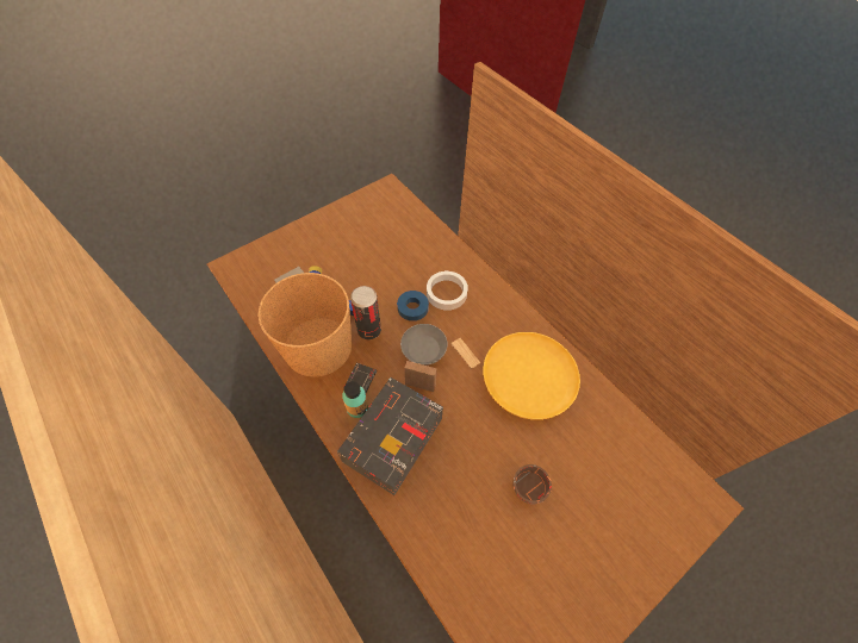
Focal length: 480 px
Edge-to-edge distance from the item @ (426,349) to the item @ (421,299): 1.1 inches
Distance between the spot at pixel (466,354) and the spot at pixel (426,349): 3.5 inches
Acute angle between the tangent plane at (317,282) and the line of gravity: 5°
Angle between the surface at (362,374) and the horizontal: 0°
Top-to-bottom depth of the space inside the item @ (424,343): 0.9 inches
